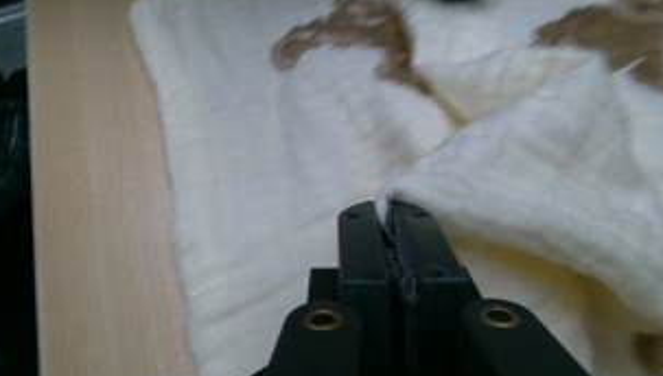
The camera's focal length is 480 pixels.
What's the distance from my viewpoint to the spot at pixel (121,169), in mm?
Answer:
181
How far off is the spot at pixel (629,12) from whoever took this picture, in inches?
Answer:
7.5
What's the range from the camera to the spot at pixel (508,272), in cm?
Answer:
11.8
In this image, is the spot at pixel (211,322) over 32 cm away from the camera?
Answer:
no
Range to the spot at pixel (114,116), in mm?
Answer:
194
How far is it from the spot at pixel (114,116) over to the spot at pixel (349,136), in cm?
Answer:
9.6
